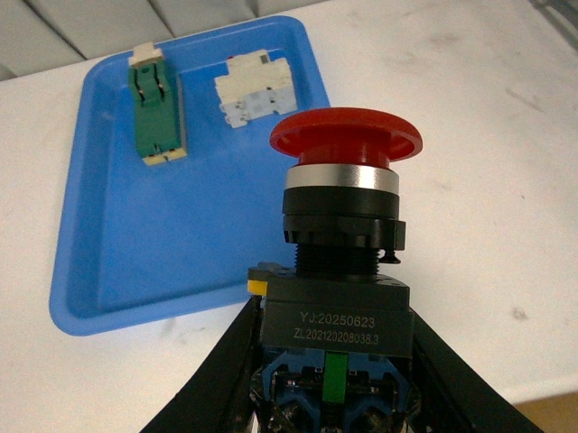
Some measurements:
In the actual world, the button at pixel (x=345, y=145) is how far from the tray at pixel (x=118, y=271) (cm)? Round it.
31cm
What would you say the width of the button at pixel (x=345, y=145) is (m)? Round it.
0.01m
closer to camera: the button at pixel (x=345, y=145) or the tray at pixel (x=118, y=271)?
the button
